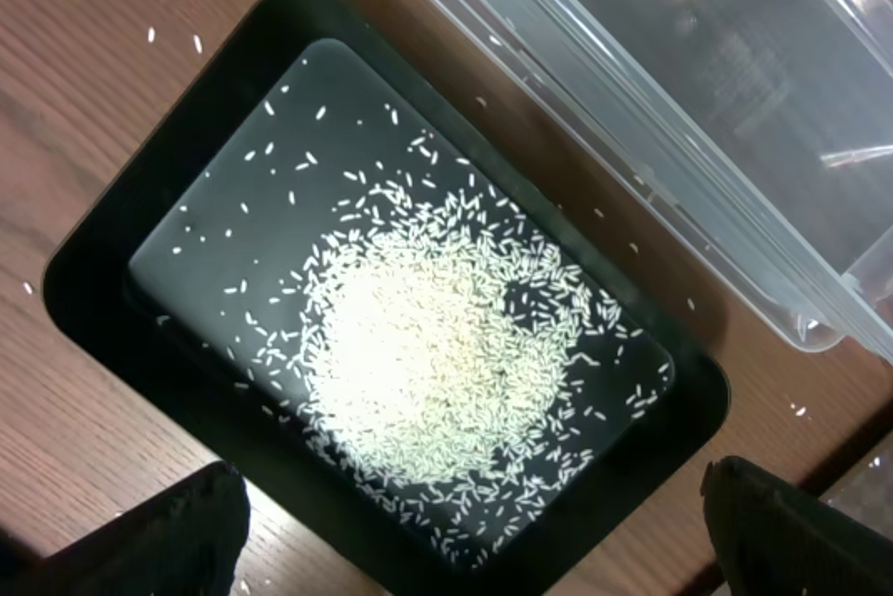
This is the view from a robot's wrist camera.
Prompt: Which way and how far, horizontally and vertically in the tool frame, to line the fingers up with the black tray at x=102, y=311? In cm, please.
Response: left: 17.7 and down: 4.8

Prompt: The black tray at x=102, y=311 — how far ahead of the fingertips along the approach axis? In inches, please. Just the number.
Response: 6.2

